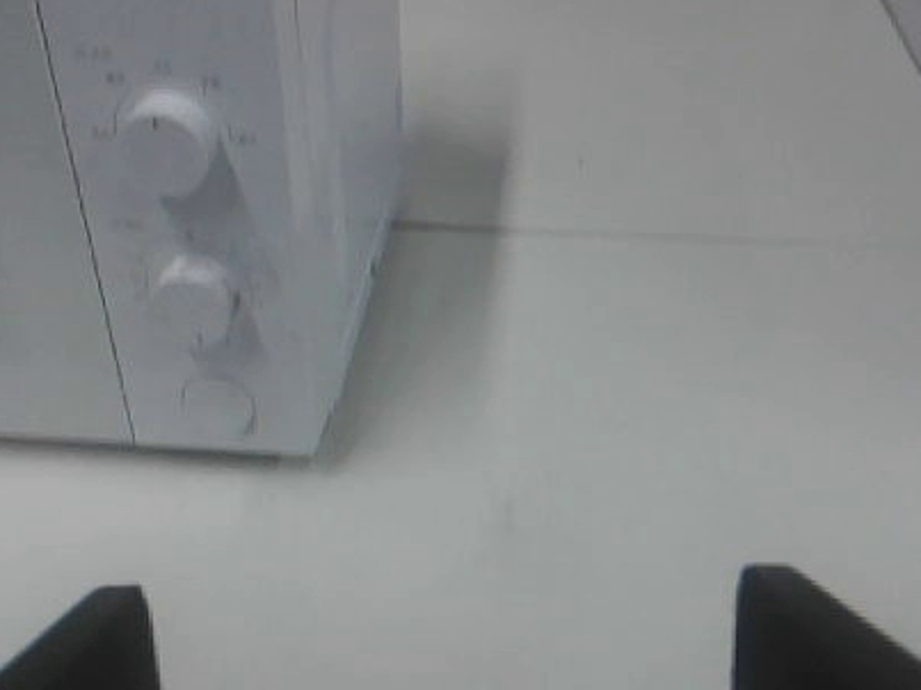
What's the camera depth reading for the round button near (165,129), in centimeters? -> 44.0 cm
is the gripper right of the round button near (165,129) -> yes
